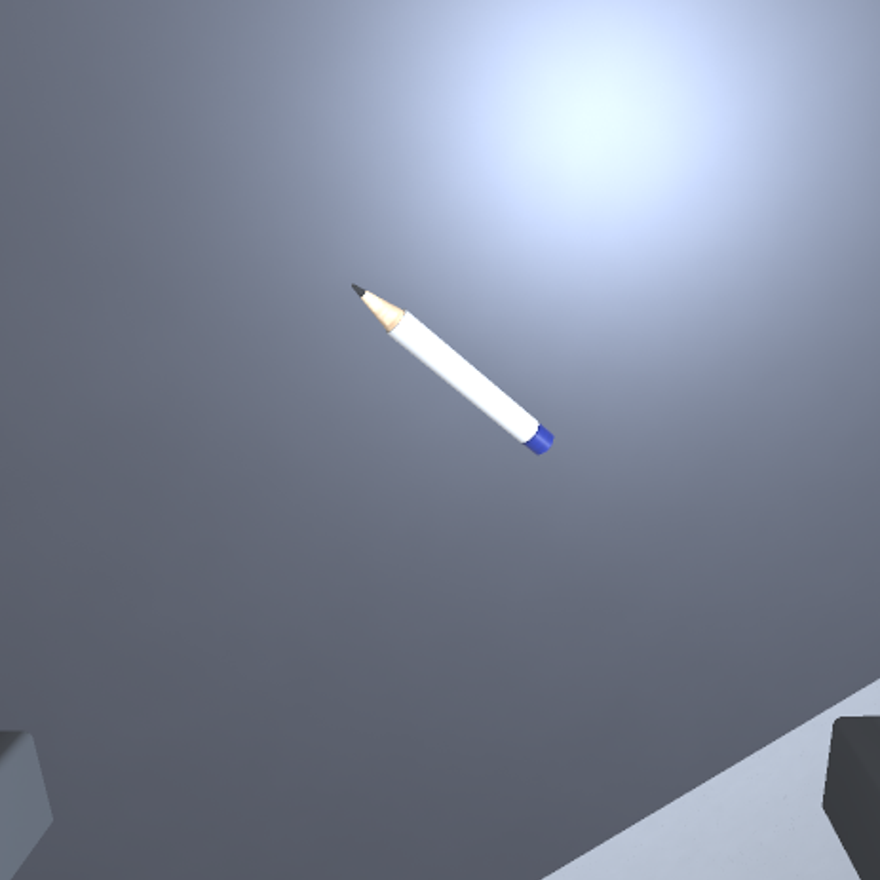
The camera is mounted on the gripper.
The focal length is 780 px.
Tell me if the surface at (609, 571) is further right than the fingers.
Yes.

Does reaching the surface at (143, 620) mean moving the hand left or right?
Left.

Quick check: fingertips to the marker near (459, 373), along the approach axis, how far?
21.2 cm.

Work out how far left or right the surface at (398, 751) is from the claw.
4.3 cm to the left.

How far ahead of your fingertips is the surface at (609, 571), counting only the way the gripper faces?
25.6 cm.

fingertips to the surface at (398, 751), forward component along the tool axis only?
24.0 cm.

